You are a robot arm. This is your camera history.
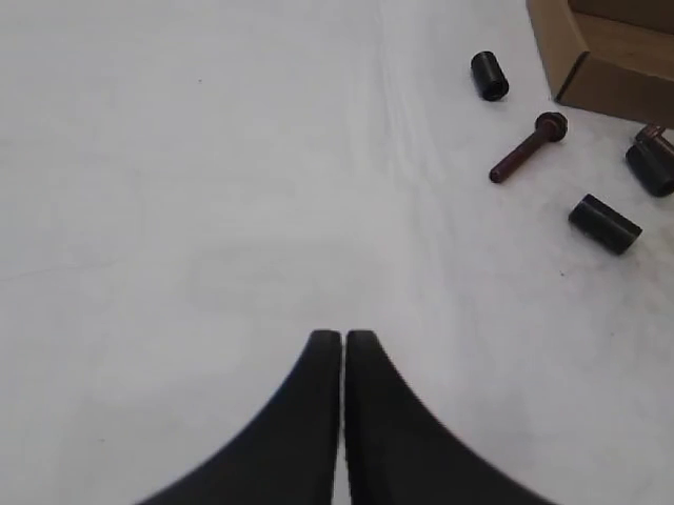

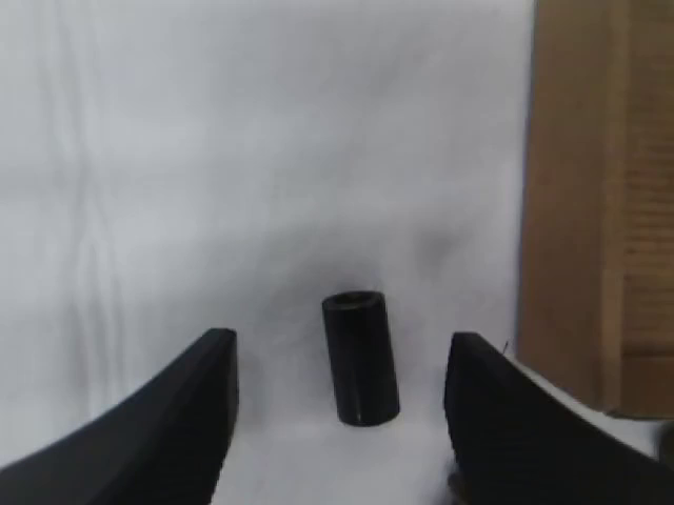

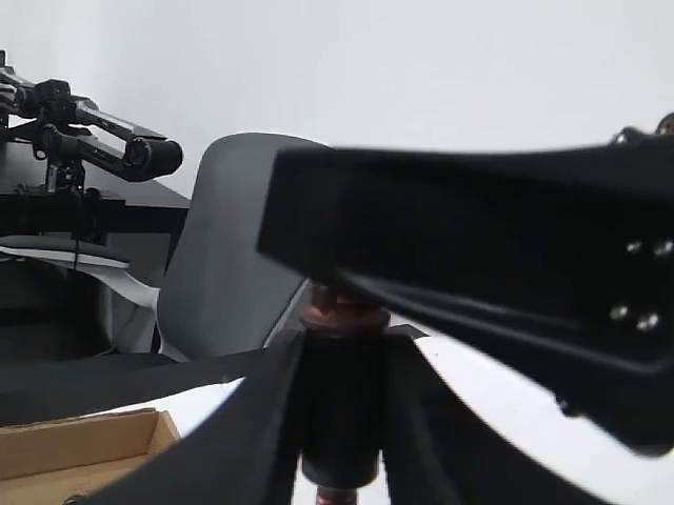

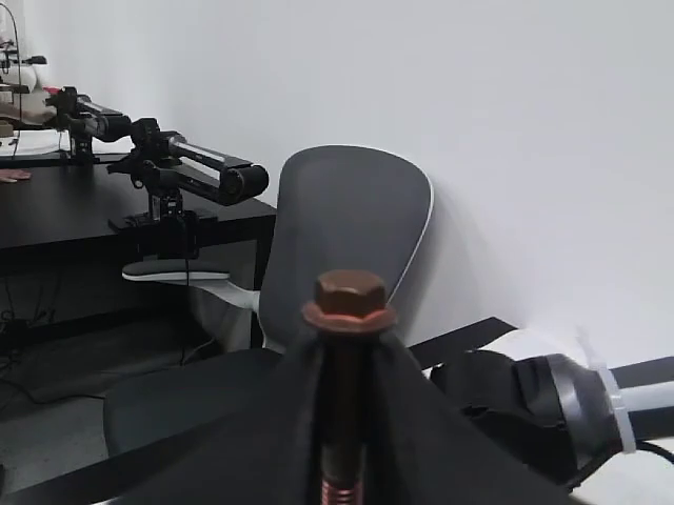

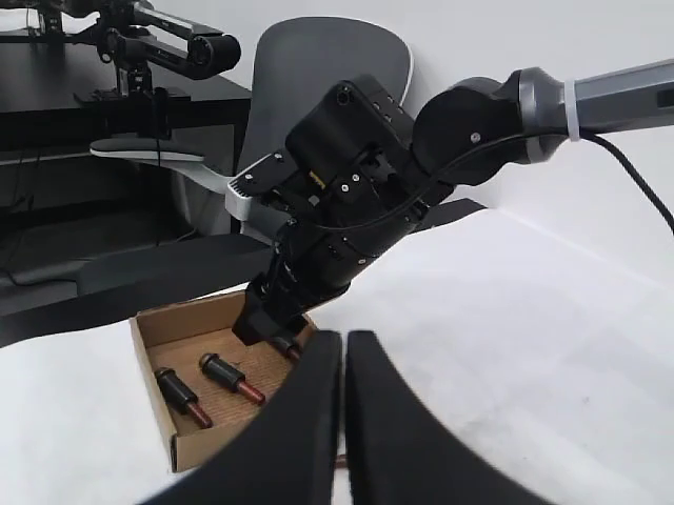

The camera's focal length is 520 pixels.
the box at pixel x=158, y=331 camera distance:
50.8 cm.
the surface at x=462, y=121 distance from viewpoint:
31.9 cm.
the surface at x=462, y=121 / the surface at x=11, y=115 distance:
113.2 cm.
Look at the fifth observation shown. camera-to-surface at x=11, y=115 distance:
112.3 cm.
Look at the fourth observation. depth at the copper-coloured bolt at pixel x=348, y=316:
10.2 cm.
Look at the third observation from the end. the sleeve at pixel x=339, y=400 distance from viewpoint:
10.5 cm.
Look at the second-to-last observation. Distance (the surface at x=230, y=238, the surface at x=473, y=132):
76.0 cm.
